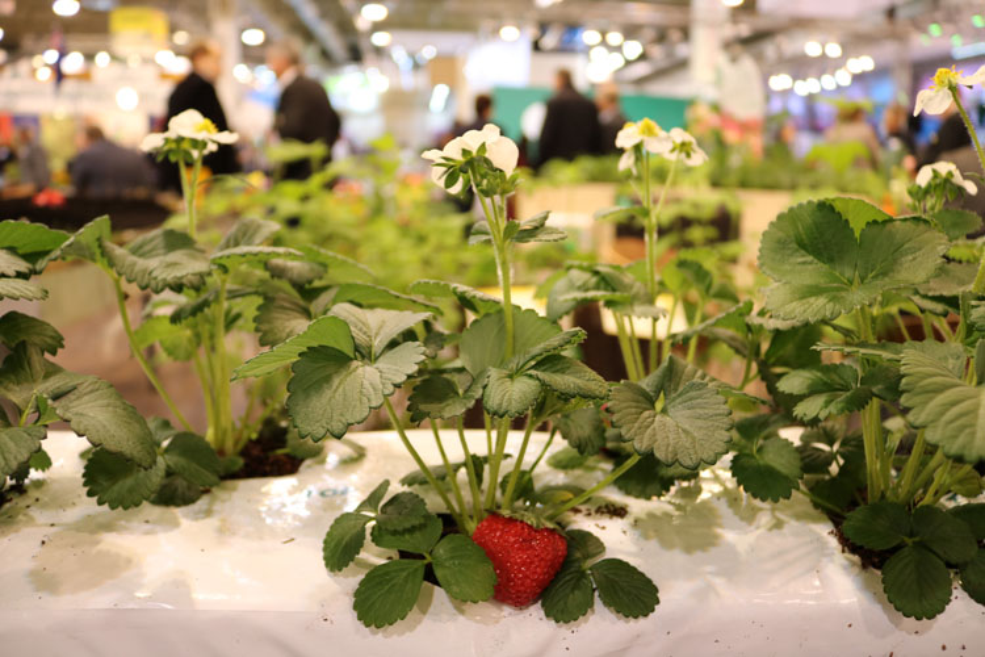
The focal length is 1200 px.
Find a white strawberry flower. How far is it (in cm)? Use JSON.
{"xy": [189, 132], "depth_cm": 51.6}
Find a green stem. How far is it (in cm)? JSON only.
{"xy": [142, 356], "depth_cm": 53.9}
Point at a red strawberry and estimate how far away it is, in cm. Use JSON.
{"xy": [520, 557], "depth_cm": 43.6}
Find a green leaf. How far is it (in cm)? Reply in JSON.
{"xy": [842, 259], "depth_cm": 45.6}
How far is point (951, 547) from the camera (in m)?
0.441
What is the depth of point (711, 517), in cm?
50.3
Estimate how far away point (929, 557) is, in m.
0.439
